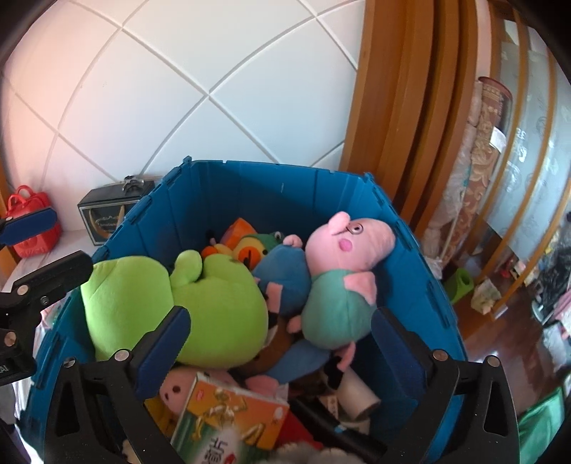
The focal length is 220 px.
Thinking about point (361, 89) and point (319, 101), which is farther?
point (319, 101)

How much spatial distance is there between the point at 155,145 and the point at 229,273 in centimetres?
58.2

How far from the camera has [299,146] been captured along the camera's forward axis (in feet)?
2.192

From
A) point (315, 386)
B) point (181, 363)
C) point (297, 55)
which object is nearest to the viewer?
point (181, 363)

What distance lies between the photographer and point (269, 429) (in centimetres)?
13.5

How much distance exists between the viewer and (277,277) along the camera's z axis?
0.942ft

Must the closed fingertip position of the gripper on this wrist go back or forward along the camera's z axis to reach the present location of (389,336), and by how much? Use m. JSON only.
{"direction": "back", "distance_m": 0.045}

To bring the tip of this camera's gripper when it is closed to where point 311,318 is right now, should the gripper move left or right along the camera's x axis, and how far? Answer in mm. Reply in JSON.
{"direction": "right", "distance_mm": 37}

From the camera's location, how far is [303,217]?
1.621 ft

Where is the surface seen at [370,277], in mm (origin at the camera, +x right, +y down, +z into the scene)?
(113, 43, 258)

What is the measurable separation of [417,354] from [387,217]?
0.290 metres

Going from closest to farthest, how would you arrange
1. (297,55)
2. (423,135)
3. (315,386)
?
(315,386), (297,55), (423,135)

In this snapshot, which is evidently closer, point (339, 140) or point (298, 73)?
point (298, 73)

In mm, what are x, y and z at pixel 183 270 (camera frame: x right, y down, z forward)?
(-99, 28, 207)

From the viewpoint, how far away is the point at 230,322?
0.622 feet

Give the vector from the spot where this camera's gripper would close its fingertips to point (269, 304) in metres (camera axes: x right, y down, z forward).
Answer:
(-0.016, 0.042, 0.148)

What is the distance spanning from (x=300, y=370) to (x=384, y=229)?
0.223 meters

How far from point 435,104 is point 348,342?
733 mm

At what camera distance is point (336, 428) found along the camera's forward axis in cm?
18.2

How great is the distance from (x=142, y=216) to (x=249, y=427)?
0.928 ft

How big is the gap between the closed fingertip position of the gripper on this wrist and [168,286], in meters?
0.111

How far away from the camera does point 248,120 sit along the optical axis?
0.582 metres

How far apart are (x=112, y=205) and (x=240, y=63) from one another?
0.553m

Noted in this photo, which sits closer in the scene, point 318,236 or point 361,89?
point 318,236

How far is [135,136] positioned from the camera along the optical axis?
20.34 inches

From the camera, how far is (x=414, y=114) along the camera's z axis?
48.9cm

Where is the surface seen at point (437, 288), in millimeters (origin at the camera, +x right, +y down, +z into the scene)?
(171, 49, 192)
